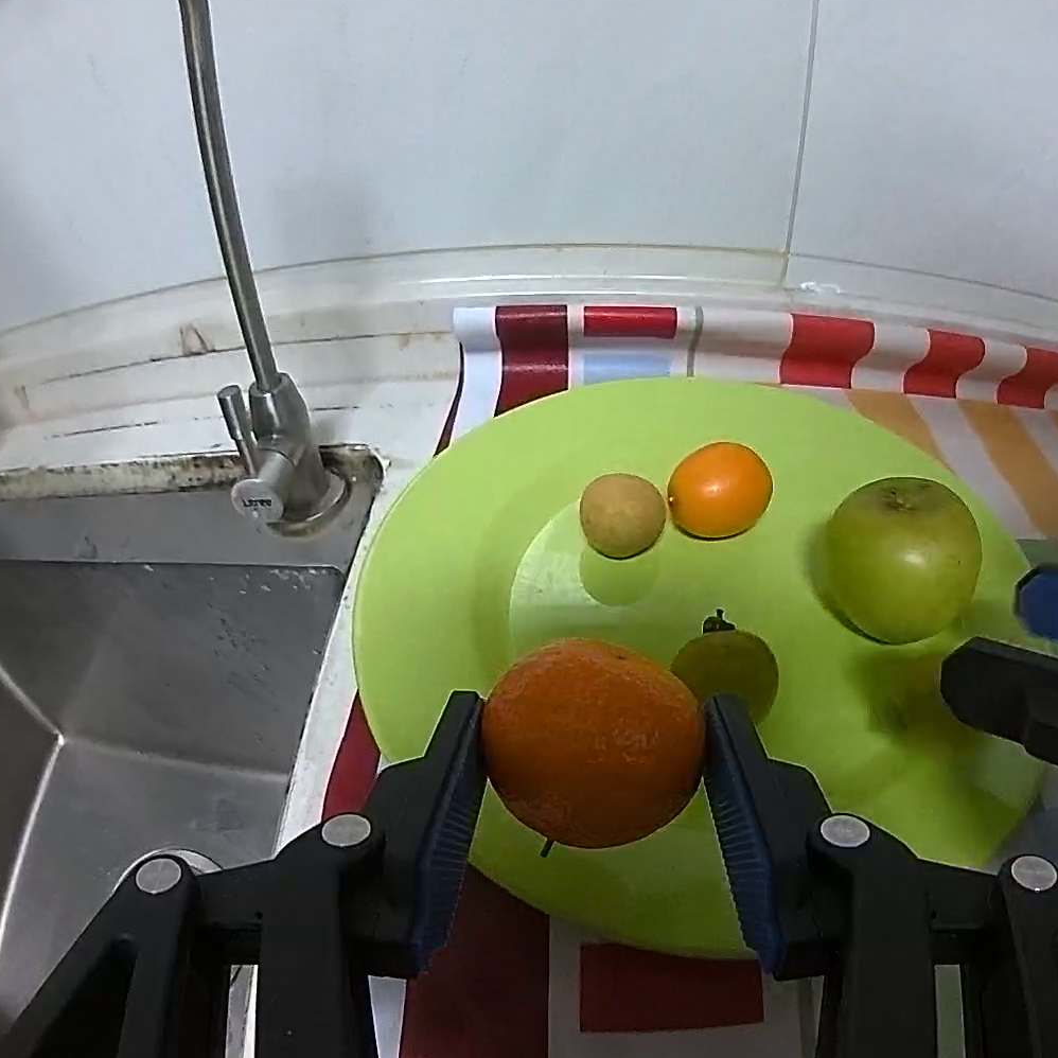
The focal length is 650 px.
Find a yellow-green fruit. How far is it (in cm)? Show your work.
Position in the image: (622, 509)
Opposite edges: (580, 515), (666, 515)
Span in pixels = 666 - 580 = 86 px
Physical span ≈ 2.8 cm
Distance from the camera = focal length × physical span / span in pixels = 650 × 2.8 / 86 = 21.2 cm
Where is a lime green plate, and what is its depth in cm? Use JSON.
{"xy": [481, 566], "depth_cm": 20.6}
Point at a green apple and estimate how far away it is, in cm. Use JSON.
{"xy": [899, 547], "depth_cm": 16.7}
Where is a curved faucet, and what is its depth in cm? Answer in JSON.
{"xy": [286, 486], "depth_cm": 22.8}
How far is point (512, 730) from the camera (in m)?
0.105
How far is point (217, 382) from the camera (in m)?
0.304
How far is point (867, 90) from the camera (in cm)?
22.5
